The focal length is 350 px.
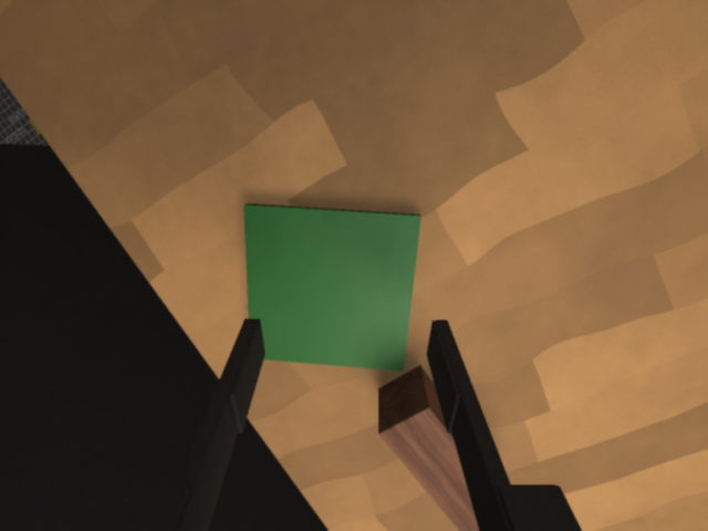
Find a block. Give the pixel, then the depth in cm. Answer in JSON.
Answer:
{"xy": [425, 443], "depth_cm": 17.5}

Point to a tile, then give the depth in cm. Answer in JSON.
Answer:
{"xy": [331, 283], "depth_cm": 18.5}

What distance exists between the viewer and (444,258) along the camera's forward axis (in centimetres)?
18.3

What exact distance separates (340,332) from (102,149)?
0.513 ft

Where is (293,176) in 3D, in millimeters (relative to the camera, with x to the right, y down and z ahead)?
(-31, -45, 175)

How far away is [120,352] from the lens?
0.36 m

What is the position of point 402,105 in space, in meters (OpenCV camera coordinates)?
(0.023, -0.075, 0.163)

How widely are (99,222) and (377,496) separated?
424mm

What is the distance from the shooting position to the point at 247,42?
0.16 metres

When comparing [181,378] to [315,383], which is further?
[181,378]

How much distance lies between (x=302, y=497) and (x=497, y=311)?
505 mm

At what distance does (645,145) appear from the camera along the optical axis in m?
0.16

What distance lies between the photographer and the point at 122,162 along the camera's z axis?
0.18 m

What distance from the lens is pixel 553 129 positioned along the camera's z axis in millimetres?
162

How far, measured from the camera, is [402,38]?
154 millimetres

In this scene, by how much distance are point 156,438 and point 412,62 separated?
41.1cm

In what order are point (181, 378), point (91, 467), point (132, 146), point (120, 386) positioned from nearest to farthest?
point (132, 146), point (91, 467), point (120, 386), point (181, 378)

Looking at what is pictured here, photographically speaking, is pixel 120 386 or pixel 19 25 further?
pixel 120 386

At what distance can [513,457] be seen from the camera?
0.22m
